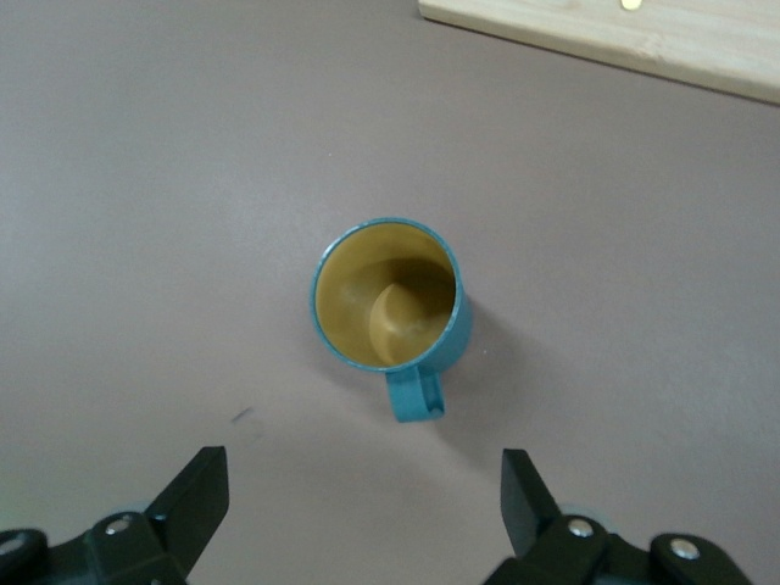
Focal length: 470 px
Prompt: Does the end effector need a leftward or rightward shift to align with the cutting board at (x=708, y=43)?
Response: Right.

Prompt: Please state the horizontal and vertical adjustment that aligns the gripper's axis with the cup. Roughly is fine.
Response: Right: 9 mm and up: 37 mm.

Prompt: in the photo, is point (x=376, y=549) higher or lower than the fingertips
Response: Lower.

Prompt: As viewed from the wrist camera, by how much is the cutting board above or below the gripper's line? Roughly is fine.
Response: Up: 221 mm.

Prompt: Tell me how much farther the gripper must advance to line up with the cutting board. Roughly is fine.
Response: 176 mm.

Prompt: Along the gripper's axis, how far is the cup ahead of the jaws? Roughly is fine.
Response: 182 mm.

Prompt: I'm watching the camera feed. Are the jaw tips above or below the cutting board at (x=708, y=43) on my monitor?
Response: Below.

